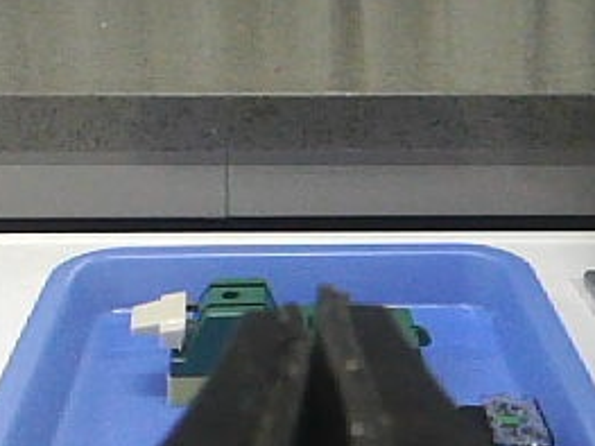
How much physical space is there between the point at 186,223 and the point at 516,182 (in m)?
0.220

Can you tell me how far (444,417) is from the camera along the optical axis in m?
0.095

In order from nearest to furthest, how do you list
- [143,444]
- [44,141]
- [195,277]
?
[143,444], [195,277], [44,141]

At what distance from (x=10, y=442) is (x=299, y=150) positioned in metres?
0.311

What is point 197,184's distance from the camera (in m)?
0.730

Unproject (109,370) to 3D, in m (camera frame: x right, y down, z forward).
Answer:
(-0.093, 0.072, 0.562)

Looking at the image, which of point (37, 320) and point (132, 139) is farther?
point (132, 139)

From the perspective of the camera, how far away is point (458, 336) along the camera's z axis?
0.595 m

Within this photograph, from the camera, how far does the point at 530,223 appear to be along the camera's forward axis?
740mm

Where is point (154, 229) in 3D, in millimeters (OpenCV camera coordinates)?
(-95, 4, 744)

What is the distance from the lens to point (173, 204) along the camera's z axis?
29.01 inches

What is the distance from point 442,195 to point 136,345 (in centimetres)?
24.6

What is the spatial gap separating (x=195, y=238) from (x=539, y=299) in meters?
0.243

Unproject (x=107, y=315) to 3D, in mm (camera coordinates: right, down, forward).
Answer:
(-104, 50, 614)

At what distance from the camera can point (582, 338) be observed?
600 millimetres

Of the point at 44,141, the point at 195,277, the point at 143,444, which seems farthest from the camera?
the point at 44,141

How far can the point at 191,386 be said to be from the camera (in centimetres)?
52.8

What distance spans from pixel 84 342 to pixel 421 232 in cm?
25.1

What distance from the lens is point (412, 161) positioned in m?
0.722

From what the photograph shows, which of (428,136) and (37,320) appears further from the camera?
(428,136)

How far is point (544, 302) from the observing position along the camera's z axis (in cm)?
56.9

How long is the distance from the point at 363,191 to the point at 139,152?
149mm

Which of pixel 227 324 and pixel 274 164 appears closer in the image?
pixel 227 324
